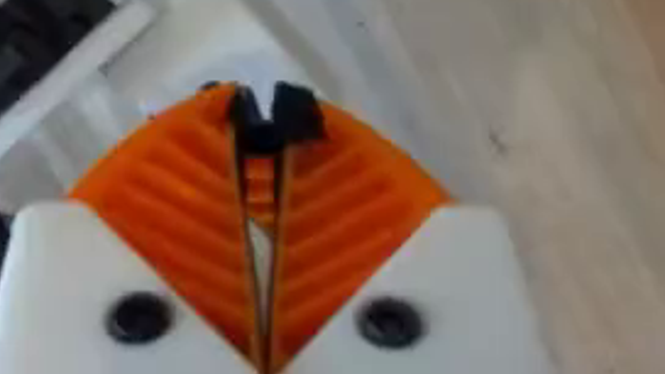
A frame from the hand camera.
1. How far into the scene is the surface at (580,182), counting from the camera, in centimetres?
about 42.6cm
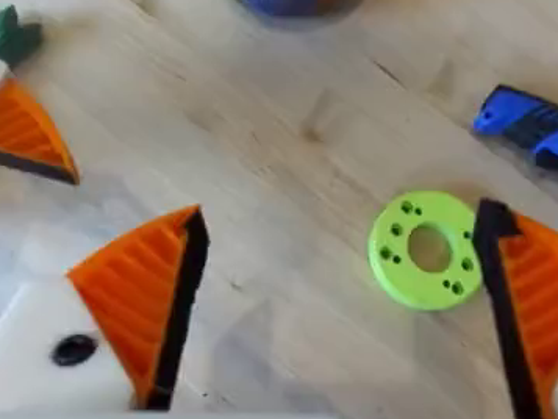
2. How far into the scene is the surface at (418,166), counting from the camera, in centimetres?
about 44.6cm
